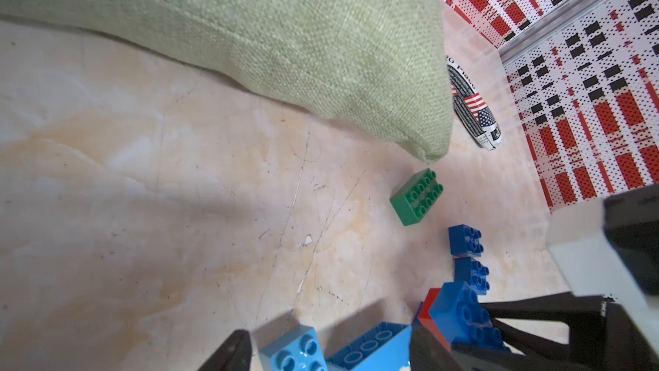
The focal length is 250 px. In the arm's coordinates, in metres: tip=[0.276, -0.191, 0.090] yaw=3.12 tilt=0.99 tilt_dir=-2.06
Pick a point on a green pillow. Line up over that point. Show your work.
Green pillow: pixel (336, 47)
Where the gripper would land: (257, 327)
Offset right in the picture: about -0.011 m, after correcting for the viewing angle (in raw pixels, the point is right of the landing spot)
Offset up in the picture: about 0.115 m
Picture right, in the arm's axes = (cos(yaw), sin(yaw)) = (cos(3.12), sin(3.12)) = (-1.000, 0.022)
Picture up, in the arm's axes = (-sin(yaw), cos(yaw)) = (-0.022, -1.000)
Move = offset right * picture right + offset up * picture up = -0.011 * (-1.000, 0.022) + 0.115 * (-0.022, -1.000) = (0.008, -0.115) m
New position = tip + move = (0.276, -0.191) + (0.008, -0.115) = (0.284, -0.306) m
Length of the move = sqrt(0.008^2 + (-0.115)^2) = 0.115 m
Lined up before the move (within 0.02 m)? 0.115 >= 0.02, so no
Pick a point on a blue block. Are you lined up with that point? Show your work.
Blue block: pixel (368, 363)
Where the gripper would land: (257, 327)
Offset right in the picture: about 0.064 m
Offset up in the picture: about -0.021 m
Picture right, in the arm's axes = (cos(yaw), sin(yaw)) = (cos(3.12), sin(3.12)) = (-1.000, 0.022)
Picture up, in the arm's axes = (-sin(yaw), cos(yaw)) = (-0.022, -1.000)
Move = offset right * picture right + offset up * picture up = 0.064 * (-1.000, 0.022) + (-0.021) * (-0.022, -1.000) = (-0.064, 0.022) m
New position = tip + move = (0.276, -0.191) + (-0.064, 0.022) = (0.212, -0.169) m
Length of the move = sqrt((-0.064)^2 + 0.022^2) = 0.068 m
Lined up (within 0.02 m)? 0.068 >= 0.02, so no
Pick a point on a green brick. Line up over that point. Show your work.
Green brick: pixel (413, 200)
Where the gripper would land: (257, 327)
Offset right in the picture: about 0.134 m
Offset up in the picture: about 0.101 m
Picture right, in the arm's axes = (cos(yaw), sin(yaw)) = (cos(3.12), sin(3.12)) = (-1.000, 0.022)
Picture up, in the arm's axes = (-sin(yaw), cos(yaw)) = (-0.022, -1.000)
Move = offset right * picture right + offset up * picture up = 0.134 * (-1.000, 0.022) + 0.101 * (-0.022, -1.000) = (-0.136, -0.098) m
New position = tip + move = (0.276, -0.191) + (-0.136, -0.098) = (0.140, -0.289) m
Length of the move = sqrt((-0.136)^2 + (-0.098)^2) = 0.168 m
Lined up before the move (within 0.02 m)? 0.168 >= 0.02, so no
